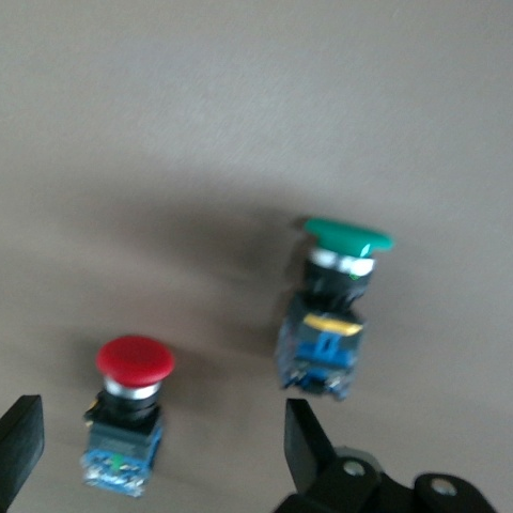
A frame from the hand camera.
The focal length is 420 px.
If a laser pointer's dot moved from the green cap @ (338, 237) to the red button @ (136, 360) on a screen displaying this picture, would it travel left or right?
Left
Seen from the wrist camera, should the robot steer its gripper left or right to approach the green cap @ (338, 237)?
Right
